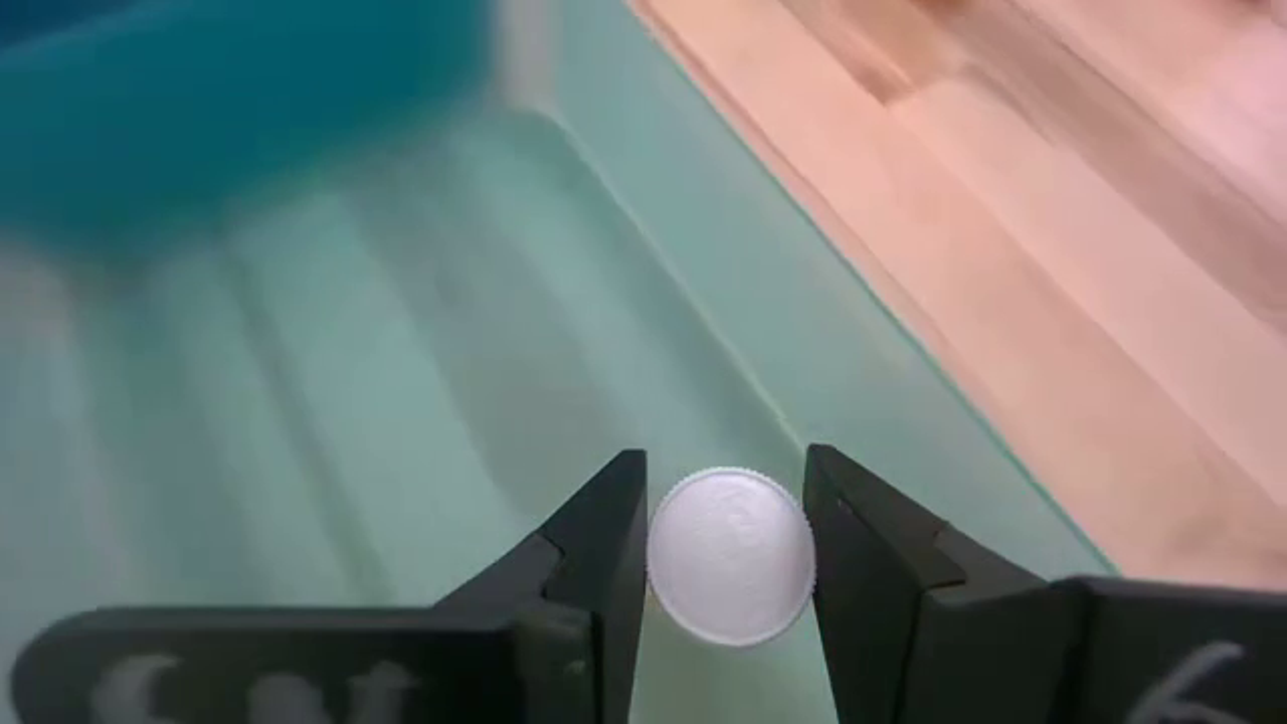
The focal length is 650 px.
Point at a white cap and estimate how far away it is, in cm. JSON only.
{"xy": [730, 539], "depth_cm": 9.1}
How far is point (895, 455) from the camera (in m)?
0.175
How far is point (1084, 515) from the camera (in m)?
0.168
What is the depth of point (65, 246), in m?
0.192
